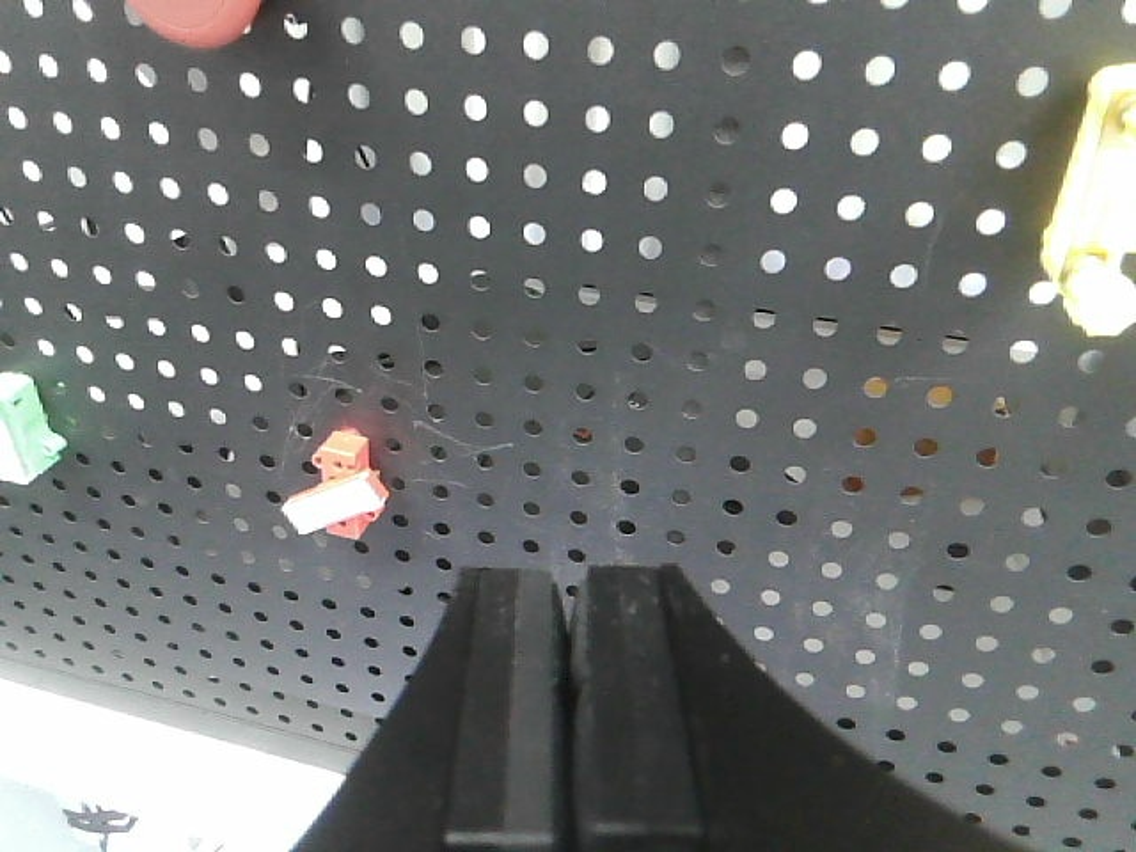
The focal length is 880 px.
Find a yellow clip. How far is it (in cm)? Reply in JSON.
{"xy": [1092, 203], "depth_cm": 18.6}
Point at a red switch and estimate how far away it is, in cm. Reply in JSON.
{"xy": [339, 489], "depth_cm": 28.3}
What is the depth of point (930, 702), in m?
0.28
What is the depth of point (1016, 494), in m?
0.24
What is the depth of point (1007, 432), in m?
0.23
